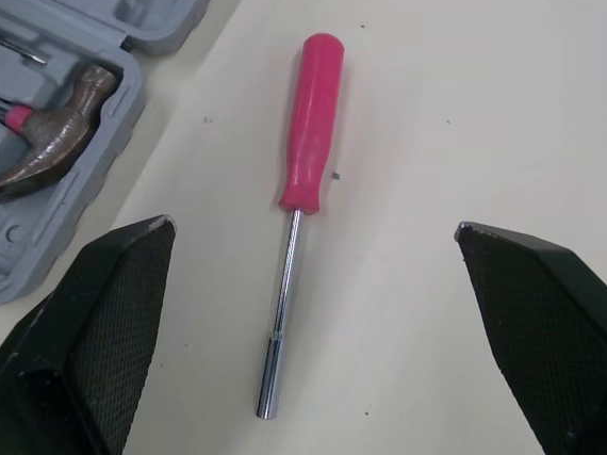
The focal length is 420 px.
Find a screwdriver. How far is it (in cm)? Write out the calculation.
Location: (311, 132)
Opposite edges: (272, 418), (324, 34)
Apparent size = sqrt((324 - 272)^2 + (418 - 34)^2) = 388 px
Real size ≈ 17.3 cm
Depth = focal length * real size / apparent size = 420 * 17.3 / 388 = 18.7 cm
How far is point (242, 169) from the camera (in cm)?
19.6
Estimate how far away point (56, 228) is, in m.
0.17
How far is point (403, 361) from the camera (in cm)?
18.5
